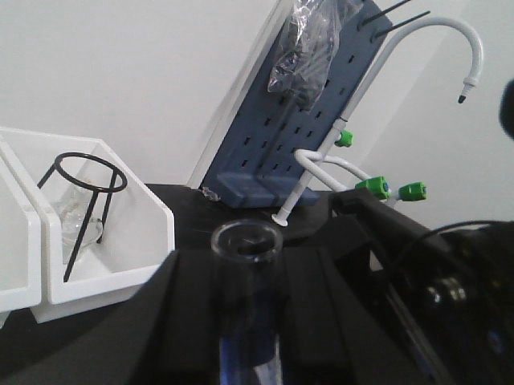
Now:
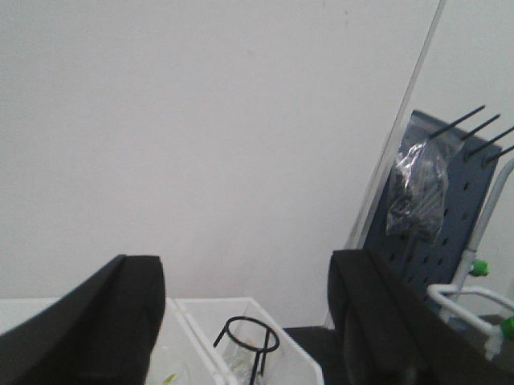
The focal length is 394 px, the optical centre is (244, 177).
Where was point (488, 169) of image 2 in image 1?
[375, 44]
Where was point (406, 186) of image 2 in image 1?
[298, 39]
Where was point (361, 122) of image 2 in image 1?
out of view
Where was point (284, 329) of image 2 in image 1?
[143, 183]
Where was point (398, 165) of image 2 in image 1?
[295, 13]
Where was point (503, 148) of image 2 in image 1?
[394, 23]
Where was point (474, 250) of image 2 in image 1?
[345, 120]
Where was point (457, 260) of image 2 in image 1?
[326, 131]
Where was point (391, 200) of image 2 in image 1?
[279, 53]
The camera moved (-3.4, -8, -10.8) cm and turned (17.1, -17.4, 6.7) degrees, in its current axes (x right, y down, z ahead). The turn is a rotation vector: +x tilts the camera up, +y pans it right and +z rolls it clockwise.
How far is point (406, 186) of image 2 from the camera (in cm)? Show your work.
Same point in image 1: (298, 39)
Lens distortion: small
Without the rotation = (298, 39) rotated by (-17.1, 17.4, -6.7) degrees = (412, 144)
Parallax in y = 144 − 186 = -42 px
Pixels from centre = 144 − 177 = -33 px
Depth = (focal length × move down − pixels from centre × move ahead) ÷ parallax = (394 × (-8) − (-33) × (-10.8)) ÷ (-42) = (-3152 − 356.4) ÷ (-42) = -3508.4 ÷ (-42) = 83.5 cm
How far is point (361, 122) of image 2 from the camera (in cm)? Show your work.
Same point in image 1: out of view, so can't triangulate
Depth by eye ≈ 82.3 cm
